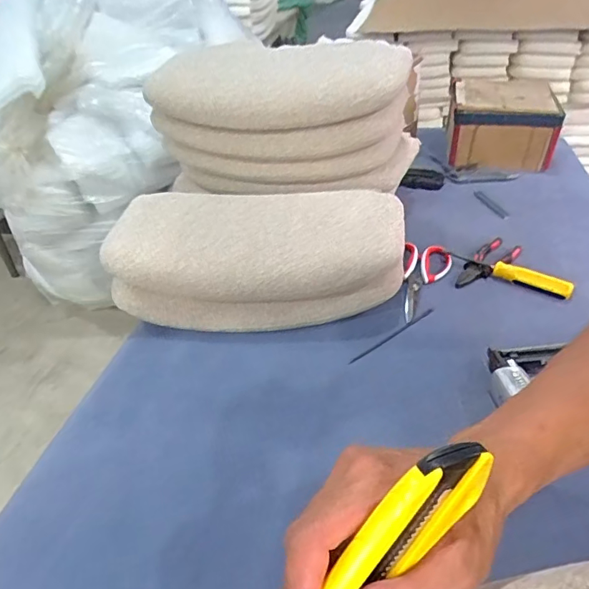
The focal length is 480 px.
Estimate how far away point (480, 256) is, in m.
0.77
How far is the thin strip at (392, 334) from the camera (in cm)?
67.3
